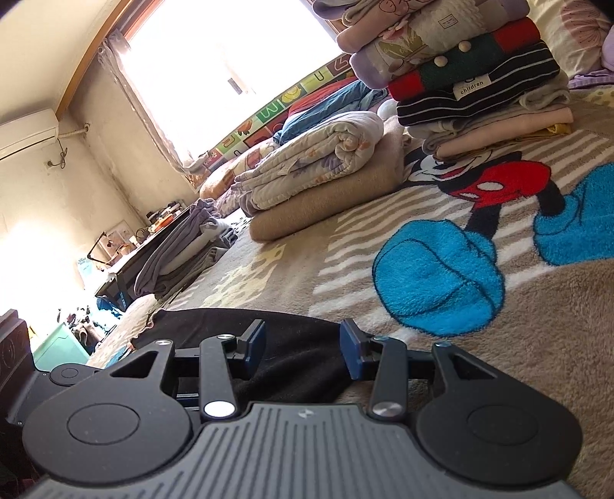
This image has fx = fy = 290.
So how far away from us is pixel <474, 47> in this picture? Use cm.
17.6
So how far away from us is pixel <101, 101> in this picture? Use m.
1.726
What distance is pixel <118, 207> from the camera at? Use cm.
214.0
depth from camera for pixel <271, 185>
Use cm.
39.6
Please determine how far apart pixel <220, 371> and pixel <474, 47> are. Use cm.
31.2
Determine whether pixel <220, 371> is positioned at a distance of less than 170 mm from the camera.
yes
